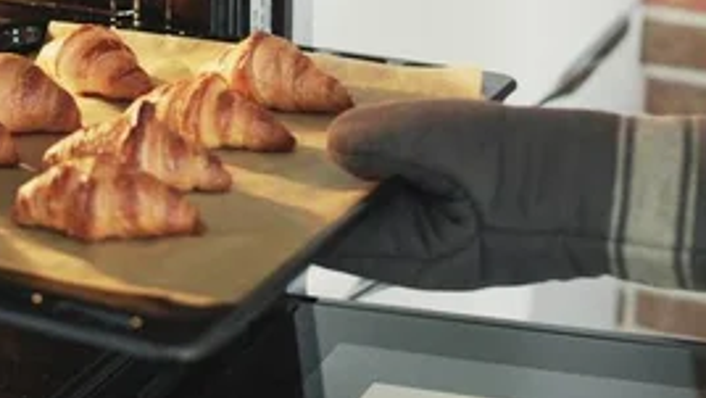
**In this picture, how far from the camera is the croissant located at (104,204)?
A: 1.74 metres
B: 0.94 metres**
A

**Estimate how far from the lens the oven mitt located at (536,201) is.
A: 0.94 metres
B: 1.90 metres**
B

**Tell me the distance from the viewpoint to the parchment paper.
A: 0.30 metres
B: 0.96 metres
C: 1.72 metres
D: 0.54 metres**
C

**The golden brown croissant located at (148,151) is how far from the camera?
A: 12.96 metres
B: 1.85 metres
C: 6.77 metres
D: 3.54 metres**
B

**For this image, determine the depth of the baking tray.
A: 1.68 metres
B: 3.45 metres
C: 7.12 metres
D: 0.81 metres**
A

